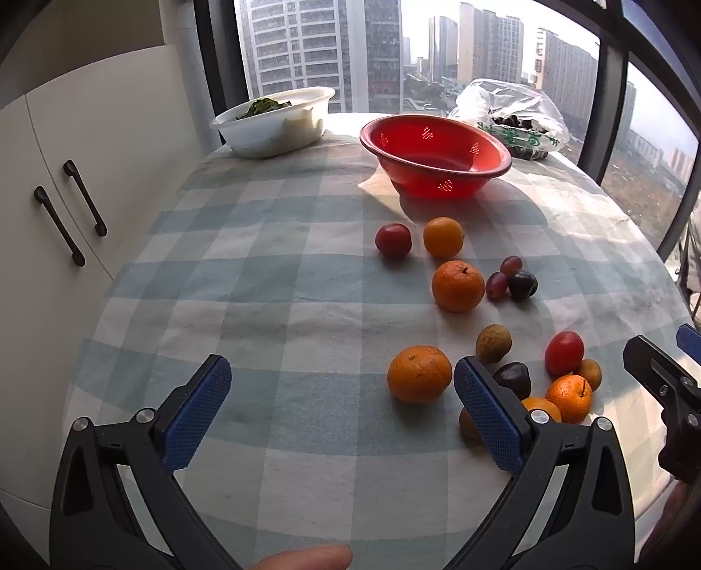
Q1. I need the width of the small dark red fruit seen at <393, 238>. Answer in a sentence.
A1. Edge to edge, the small dark red fruit seen at <393, 238> spans 3.2 centimeters.

Q2. Compute the depth of the small dark red fruit seen at <393, 238> in camera coordinates. Answer in a sentence.
A2. The camera sees the small dark red fruit seen at <393, 238> at a depth of 22.2 centimeters.

Q3. Given the red colander bowl seen at <432, 157> and the red tomato seen at <565, 349>, return the one closer to the camera. Answer in a sentence.
A3. Between the red colander bowl seen at <432, 157> and the red tomato seen at <565, 349>, the one that comes first in depth is the red tomato.

